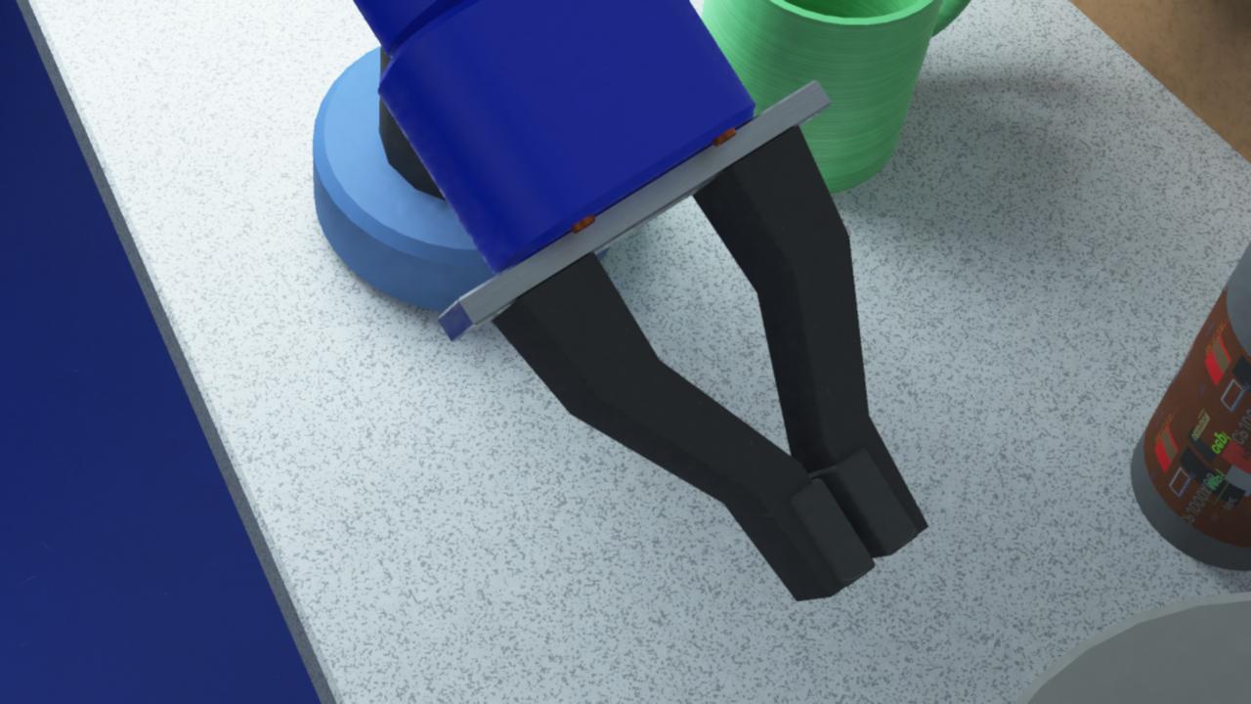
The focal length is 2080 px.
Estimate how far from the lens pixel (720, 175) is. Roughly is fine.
41 centimetres.
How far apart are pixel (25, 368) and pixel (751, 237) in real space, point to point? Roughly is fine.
133 centimetres.
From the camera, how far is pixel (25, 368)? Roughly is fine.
165 centimetres.
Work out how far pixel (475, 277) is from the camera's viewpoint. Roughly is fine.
70 centimetres.
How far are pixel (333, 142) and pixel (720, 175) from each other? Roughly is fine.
33 centimetres.
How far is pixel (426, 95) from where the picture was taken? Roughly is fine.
39 centimetres.
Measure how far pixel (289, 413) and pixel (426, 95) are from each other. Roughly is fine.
32 centimetres.
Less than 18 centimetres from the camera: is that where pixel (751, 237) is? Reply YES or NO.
NO.
